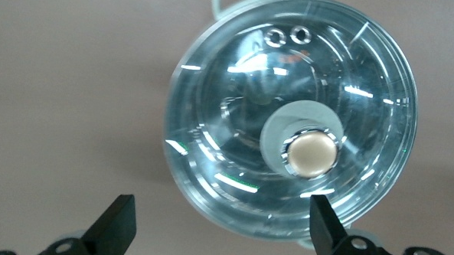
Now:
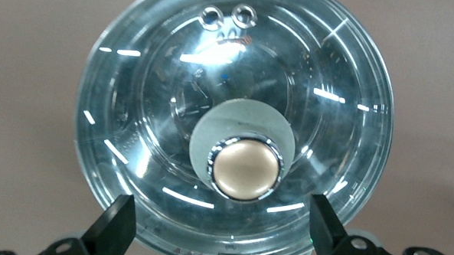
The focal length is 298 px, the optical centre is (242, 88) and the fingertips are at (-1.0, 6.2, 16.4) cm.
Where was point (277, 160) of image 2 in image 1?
[335, 145]
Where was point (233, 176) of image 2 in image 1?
[303, 160]
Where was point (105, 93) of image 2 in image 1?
[183, 101]
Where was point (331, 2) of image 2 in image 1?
[364, 18]
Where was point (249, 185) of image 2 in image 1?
[315, 166]
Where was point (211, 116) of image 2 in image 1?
[278, 114]
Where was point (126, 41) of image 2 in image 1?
[201, 59]
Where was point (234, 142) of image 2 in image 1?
[302, 133]
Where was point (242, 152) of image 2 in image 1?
[309, 141]
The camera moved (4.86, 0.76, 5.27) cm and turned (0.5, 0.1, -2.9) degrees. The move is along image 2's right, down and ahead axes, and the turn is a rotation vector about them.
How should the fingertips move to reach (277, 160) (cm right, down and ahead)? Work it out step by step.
In image 1: (335, 145)
Lens distortion: small
Corrected for the turn = (335, 145) rotated by (-0.5, -0.1, 2.9) degrees = (332, 152)
Disparity in x = 332 - 277 = 55 px
Pixels from centre = 332 - 242 = 90 px
Depth = (focal length * move right - pixels from centre * move ahead) / disparity = (298 * 4.86 - 90 * 5.27) / 55 = (1448.28 - 474.3) / 55 = 973.98 / 55 = 17.7 cm
Right of the camera = (x - centre x) * depth / focal length = (277 - 242) * 17.7 / 298 = 2.1 cm
Down from the camera = (y - centre y) * depth / focal length = (160 - 88) * 17.7 / 298 = 4.3 cm
Offset = (right, down, depth) - fingertips = (2.1, 4.3, 17.7) - (-1.0, 6.2, 16.4) = (3.1, -1.9, 1.3) cm
Would the fingertips close on that exact spot? maybe
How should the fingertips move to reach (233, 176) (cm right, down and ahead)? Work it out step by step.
In image 1: (303, 160)
Lens distortion: small
Corrected for the turn = (303, 160) rotated by (-0.5, -0.1, 2.9) degrees = (299, 166)
Disparity in x = 299 - 233 = 66 px
Pixels from centre = 299 - 242 = 57 px
Depth = (focal length * move right - pixels from centre * move ahead) / disparity = (298 * 4.86 - 57 * 5.27) / 66 = (1448.28 - 300.39) / 66 = 1147.89 / 66 = 17.4 cm
Right of the camera = (x - centre x) * depth / focal length = (233 - 242) * 17.4 / 298 = -0.5 cm
Down from the camera = (y - centre y) * depth / focal length = (176 - 88) * 17.4 / 298 = 5.1 cm
Offset = (right, down, depth) - fingertips = (-0.5, 5.1, 17.4) - (-1.0, 6.2, 16.4) = (0.5, -1.1, 1.0) cm
Would the fingertips close on that exact spot? maybe
